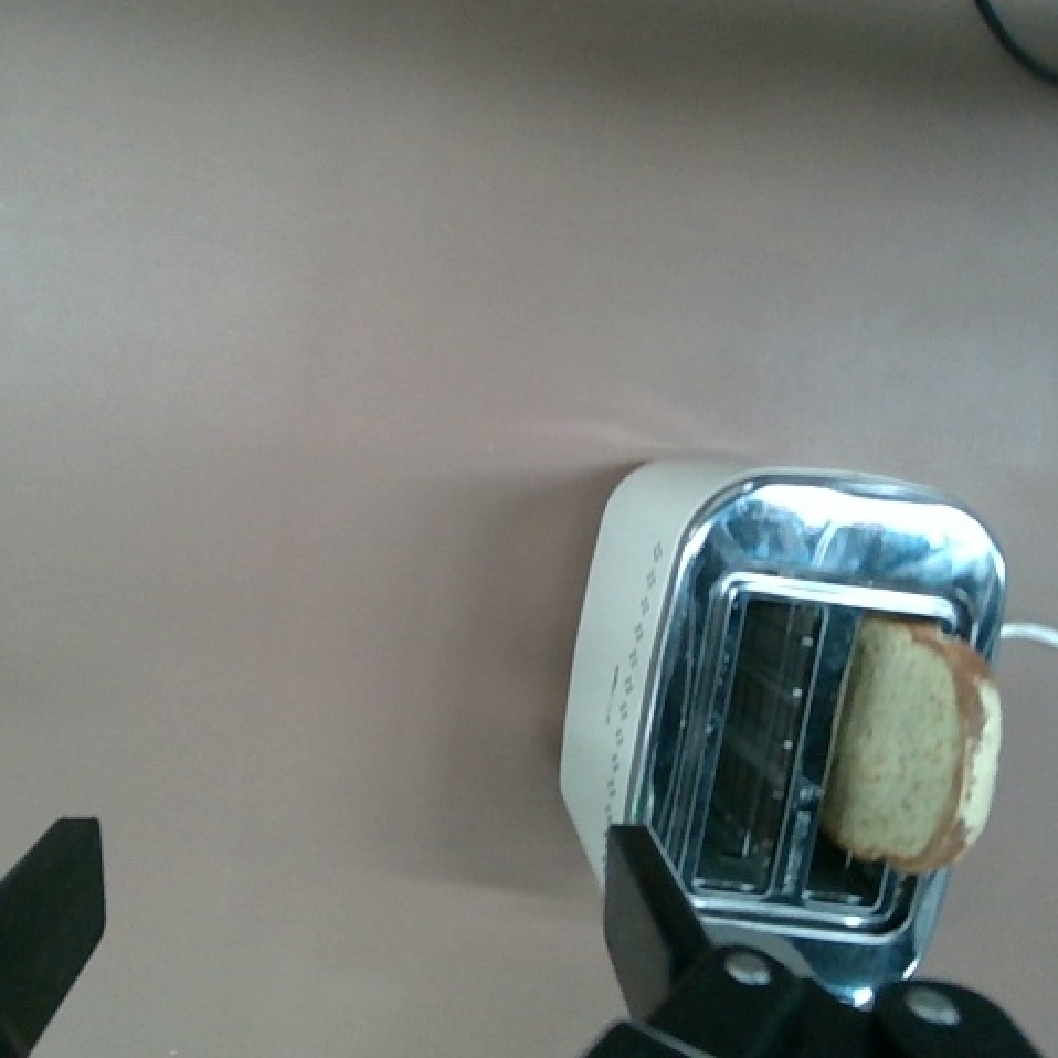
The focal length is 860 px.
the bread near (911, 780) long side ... 10 cm
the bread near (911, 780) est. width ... 7 cm
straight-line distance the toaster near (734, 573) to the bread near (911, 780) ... 11 cm
